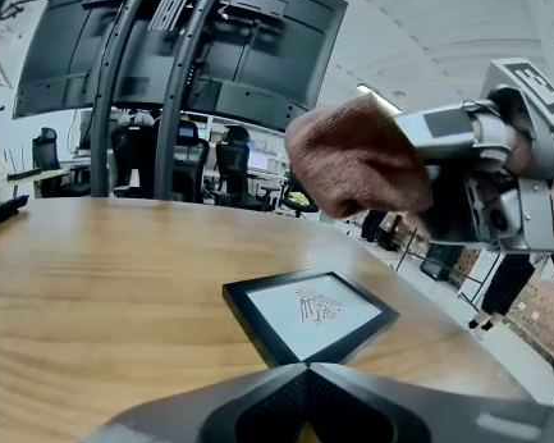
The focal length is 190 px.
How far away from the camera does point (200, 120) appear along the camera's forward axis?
271.4cm

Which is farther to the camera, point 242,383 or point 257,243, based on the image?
point 257,243

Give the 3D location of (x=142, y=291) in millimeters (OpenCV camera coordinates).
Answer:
(-122, 56, 149)

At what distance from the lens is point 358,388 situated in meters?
0.058

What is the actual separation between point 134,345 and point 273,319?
4.03 inches

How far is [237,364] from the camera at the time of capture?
102 mm

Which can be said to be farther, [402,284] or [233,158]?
[233,158]

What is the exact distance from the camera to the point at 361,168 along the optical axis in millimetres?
111

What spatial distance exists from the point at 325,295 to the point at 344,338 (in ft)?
0.192

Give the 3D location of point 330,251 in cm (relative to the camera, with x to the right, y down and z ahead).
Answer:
(9.8, 5.3, 34.0)

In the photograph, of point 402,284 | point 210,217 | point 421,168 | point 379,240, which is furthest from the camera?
point 379,240

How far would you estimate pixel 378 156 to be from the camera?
0.109 m

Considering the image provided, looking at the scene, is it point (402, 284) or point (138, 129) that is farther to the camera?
point (138, 129)

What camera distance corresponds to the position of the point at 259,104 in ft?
2.040

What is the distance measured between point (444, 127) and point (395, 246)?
3.909m

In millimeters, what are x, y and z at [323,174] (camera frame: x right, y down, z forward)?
(28, -29, 117)

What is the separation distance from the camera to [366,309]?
0.170 metres

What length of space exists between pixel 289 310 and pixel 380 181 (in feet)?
0.400

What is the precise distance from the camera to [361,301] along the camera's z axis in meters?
0.183

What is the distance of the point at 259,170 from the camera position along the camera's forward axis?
290.7cm

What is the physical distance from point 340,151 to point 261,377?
0.135 meters

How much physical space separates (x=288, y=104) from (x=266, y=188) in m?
1.331

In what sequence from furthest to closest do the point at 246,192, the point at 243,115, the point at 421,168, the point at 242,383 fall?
the point at 246,192
the point at 243,115
the point at 421,168
the point at 242,383
